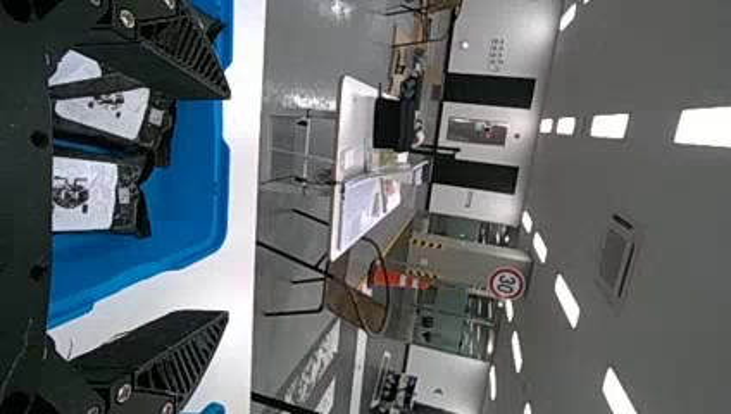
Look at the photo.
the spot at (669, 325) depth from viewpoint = 9.4 feet
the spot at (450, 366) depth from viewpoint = 32.2 feet
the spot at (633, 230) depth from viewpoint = 12.1 feet
